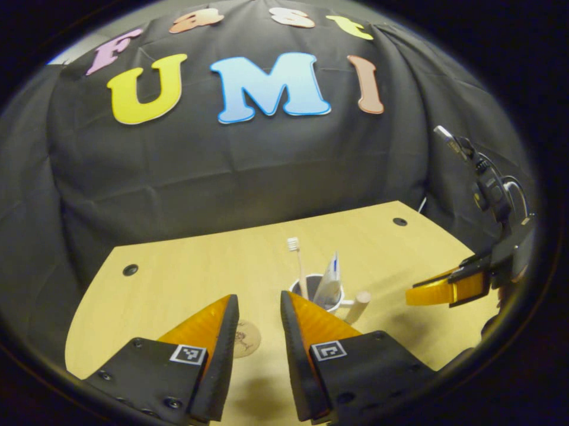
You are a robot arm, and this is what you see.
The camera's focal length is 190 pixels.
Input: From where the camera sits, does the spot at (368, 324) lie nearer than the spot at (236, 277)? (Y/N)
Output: Y
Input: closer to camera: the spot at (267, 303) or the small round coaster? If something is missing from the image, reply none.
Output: The small round coaster
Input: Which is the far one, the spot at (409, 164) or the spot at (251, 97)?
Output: The spot at (409, 164)
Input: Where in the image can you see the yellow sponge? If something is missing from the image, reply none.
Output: none
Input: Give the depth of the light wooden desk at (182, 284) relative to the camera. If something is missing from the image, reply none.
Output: 396 millimetres
